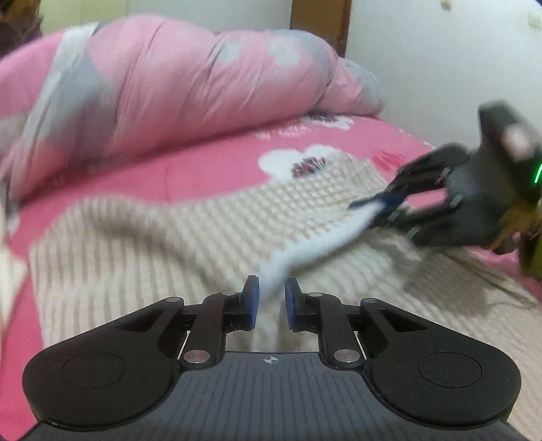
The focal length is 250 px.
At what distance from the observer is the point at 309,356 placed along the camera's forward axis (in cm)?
6.2

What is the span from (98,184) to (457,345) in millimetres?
443

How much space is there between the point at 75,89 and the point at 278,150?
0.373 meters

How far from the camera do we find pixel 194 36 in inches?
14.72

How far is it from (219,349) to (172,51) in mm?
450

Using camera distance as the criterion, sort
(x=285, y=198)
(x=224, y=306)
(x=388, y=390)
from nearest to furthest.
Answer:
(x=388, y=390), (x=224, y=306), (x=285, y=198)

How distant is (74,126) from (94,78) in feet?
0.252

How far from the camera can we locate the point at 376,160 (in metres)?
0.490

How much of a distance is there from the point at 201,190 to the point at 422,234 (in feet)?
0.894

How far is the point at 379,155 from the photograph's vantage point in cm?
52.0

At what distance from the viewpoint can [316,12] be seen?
64.63 inches

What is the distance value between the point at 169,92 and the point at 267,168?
207 millimetres

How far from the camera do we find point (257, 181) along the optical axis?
1.189 ft

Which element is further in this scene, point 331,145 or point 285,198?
point 331,145

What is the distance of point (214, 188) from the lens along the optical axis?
341mm

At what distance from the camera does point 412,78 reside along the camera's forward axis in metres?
1.229

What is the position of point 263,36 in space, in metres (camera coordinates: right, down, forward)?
(-0.022, -0.462, 0.507)

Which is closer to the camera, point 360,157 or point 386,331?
point 386,331

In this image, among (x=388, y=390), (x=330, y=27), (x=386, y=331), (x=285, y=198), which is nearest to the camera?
(x=388, y=390)

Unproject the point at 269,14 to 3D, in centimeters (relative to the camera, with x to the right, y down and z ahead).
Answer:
(-3.1, -203.0, 185.9)

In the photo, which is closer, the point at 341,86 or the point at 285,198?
the point at 285,198

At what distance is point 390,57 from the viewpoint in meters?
1.305

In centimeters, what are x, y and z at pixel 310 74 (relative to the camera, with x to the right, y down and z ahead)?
(9.5, -36.7, 55.0)
